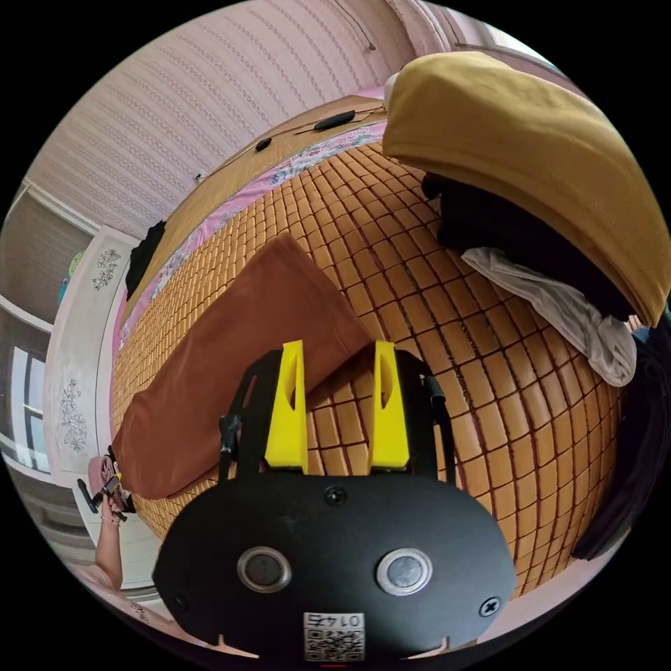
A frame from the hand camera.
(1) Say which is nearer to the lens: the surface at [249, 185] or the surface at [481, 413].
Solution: surface at [481, 413]
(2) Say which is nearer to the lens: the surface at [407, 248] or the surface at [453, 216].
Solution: surface at [453, 216]
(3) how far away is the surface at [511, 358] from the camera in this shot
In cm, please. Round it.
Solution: 13
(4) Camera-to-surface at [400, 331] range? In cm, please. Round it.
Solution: 17
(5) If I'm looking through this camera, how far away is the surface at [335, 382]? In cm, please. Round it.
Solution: 19
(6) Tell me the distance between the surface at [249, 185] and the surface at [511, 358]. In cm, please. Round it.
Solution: 70
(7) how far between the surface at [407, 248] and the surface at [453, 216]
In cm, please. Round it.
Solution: 6
